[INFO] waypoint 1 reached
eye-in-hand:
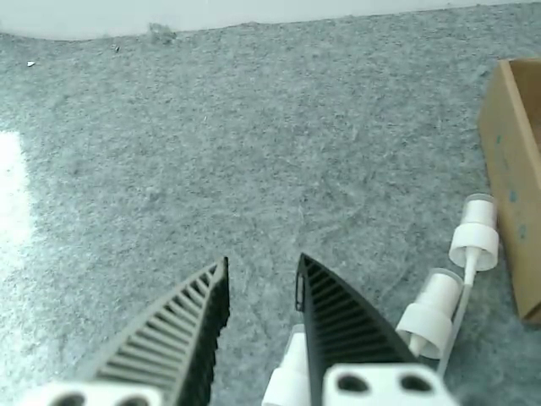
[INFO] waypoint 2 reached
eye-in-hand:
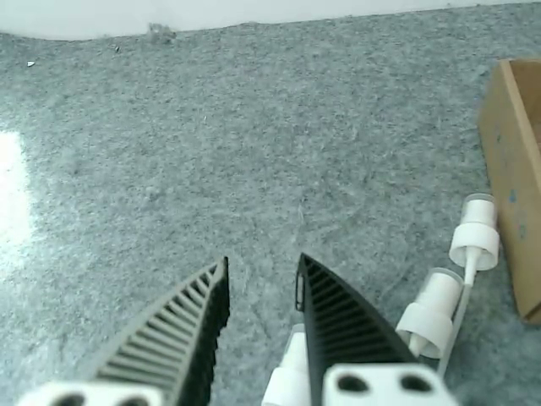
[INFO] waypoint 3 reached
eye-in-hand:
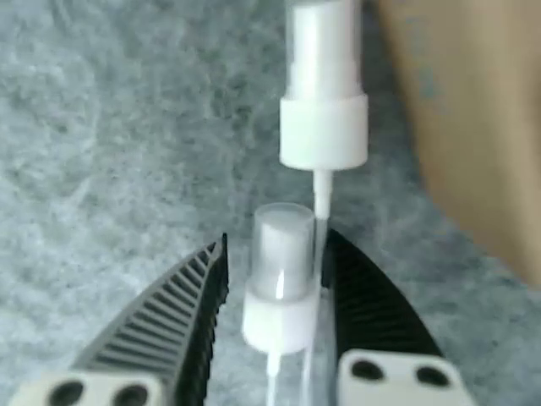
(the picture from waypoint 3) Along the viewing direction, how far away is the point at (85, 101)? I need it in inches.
Around 4.7 in.
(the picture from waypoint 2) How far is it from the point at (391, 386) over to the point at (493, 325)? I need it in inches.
Around 7.3 in.
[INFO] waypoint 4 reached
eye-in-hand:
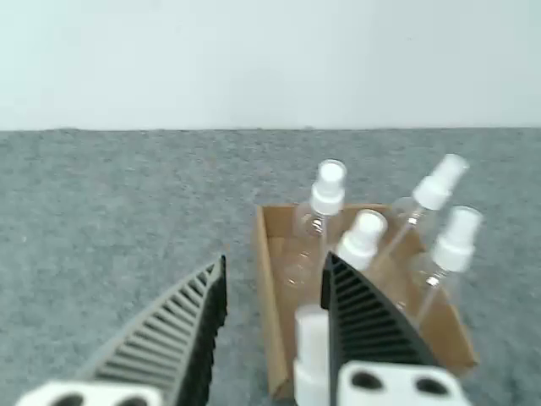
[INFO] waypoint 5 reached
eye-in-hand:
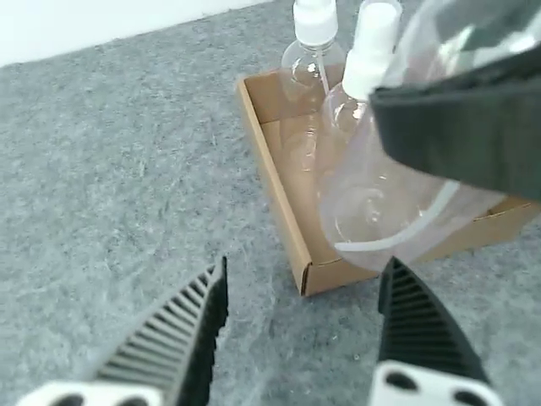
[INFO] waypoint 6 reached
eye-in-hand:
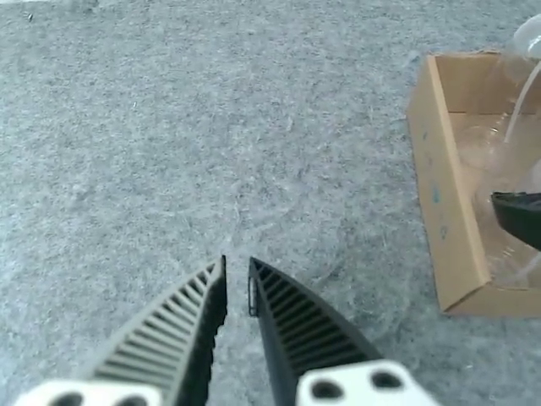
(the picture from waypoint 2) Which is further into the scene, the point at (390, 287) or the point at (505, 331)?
The point at (390, 287).
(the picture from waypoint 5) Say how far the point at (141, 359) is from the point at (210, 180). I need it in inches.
Around 8.4 in.
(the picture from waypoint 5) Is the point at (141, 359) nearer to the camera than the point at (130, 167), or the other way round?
The point at (141, 359).
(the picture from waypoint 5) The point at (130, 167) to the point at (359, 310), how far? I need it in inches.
Around 8.0 in.
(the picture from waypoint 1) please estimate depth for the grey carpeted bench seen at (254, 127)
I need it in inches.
Around 14.4 in.
